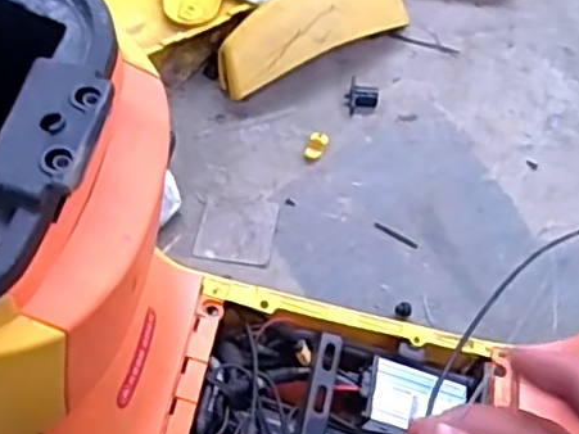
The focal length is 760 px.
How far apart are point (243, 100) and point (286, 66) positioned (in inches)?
3.23

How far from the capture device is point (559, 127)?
1.102 m

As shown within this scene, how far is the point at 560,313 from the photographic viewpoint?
936mm

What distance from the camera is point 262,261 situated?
95.2cm

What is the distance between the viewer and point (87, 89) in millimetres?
395

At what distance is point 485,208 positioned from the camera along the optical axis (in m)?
1.021

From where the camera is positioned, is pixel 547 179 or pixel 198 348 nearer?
pixel 198 348

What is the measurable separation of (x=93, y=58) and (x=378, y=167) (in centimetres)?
68.2

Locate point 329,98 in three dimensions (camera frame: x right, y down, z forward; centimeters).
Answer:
(5.8, -17.0, 111.3)

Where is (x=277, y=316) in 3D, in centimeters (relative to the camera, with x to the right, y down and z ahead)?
(-1.1, 9.5, 72.1)

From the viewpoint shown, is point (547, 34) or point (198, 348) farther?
point (547, 34)

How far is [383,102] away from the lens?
1.111 meters

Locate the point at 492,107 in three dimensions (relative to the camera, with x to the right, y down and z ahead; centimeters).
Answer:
(29.6, -15.9, 112.1)

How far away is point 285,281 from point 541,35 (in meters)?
0.599

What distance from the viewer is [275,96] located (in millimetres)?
1113

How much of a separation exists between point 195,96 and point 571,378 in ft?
2.974

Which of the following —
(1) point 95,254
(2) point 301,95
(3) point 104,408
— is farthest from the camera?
(2) point 301,95

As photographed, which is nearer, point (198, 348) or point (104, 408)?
point (104, 408)

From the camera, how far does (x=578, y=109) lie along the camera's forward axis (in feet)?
3.664

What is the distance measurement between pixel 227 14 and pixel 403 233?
0.400 metres

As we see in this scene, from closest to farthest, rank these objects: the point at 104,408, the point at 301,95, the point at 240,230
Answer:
the point at 104,408
the point at 240,230
the point at 301,95

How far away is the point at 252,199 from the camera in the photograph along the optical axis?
39.74 inches

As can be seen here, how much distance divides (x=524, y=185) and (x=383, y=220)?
8.12 inches
